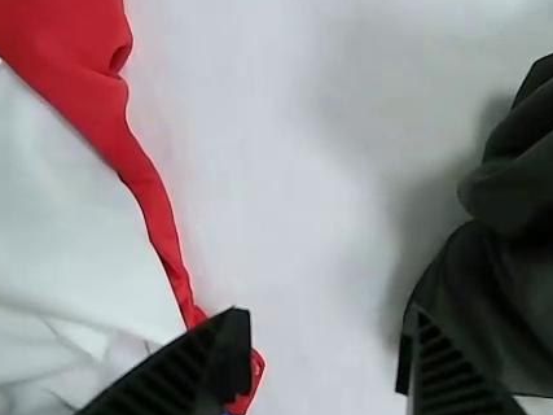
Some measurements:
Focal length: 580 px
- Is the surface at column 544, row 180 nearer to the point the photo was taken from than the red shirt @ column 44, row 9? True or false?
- True
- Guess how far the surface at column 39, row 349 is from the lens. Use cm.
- 19.8 cm
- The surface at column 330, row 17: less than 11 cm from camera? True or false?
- False
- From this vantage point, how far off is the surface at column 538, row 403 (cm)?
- 23.6 cm
